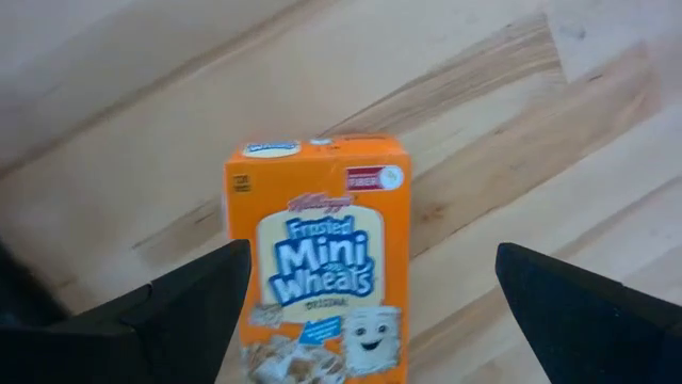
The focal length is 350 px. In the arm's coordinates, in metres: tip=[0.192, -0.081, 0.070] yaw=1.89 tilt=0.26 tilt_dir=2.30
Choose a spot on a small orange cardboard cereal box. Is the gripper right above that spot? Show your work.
Small orange cardboard cereal box: pixel (318, 191)
Where the gripper would land: (353, 227)
Offset right in the picture: about -0.013 m
Offset up in the picture: about 0.015 m
Picture right, in the arm's axes = (cos(yaw), sin(yaw)) = (cos(1.89), sin(1.89)) = (-0.314, 0.949)
Picture up, in the arm's axes = (-sin(yaw), cos(yaw)) = (-0.949, -0.314)
Move = offset right * picture right + offset up * picture up = -0.013 * (-0.314, 0.949) + 0.015 * (-0.949, -0.314) = (-0.010, -0.017) m
Goal = tip + move = (0.192, -0.081) + (-0.010, -0.017) = (0.182, -0.098) m
Distance to move = sqrt((-0.010)^2 + (-0.017)^2) = 0.01972 m
Lined up (within 0.02 m)? 0.01972 < 0.02, so yes
